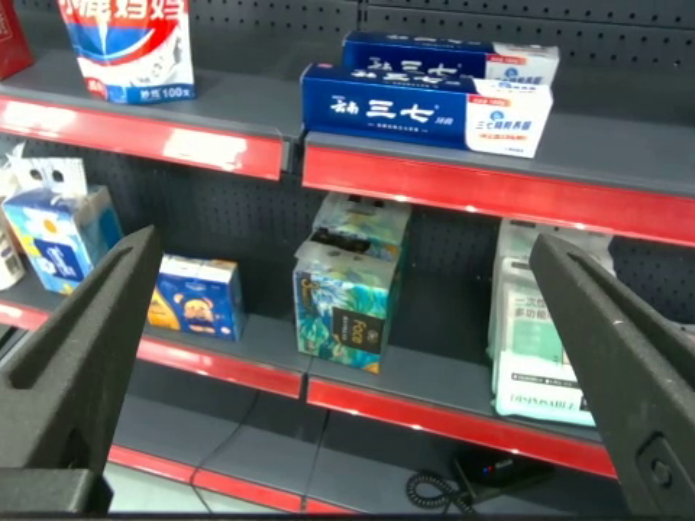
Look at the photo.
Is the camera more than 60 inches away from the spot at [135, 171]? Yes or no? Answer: No
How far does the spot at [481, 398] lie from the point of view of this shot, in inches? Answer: 28.6 inches
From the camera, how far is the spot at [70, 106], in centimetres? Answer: 50.2 centimetres
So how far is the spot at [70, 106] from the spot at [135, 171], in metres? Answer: 0.424 metres
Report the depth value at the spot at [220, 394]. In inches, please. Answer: 43.3 inches
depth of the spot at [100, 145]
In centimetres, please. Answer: 51.0 centimetres
